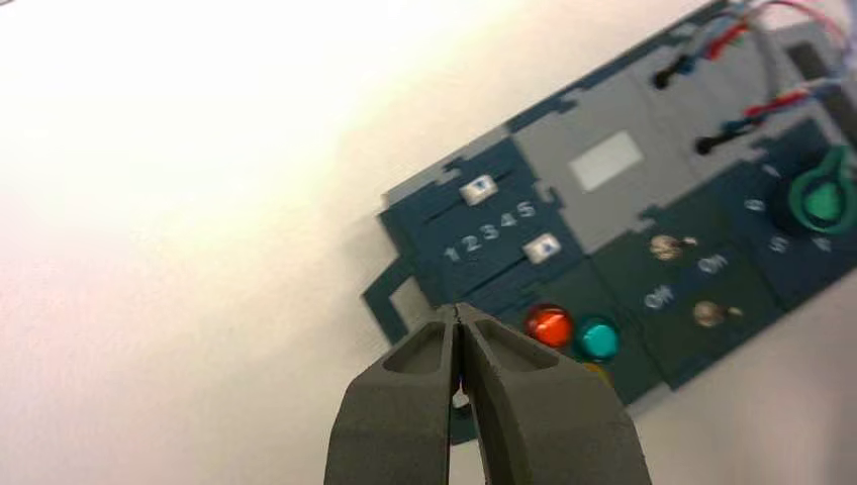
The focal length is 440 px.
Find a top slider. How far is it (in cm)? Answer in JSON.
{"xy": [477, 188], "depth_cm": 30.0}
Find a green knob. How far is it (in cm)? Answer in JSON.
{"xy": [821, 200], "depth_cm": 29.0}
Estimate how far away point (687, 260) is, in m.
0.30
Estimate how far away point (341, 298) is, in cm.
38.0
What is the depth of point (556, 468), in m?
0.07
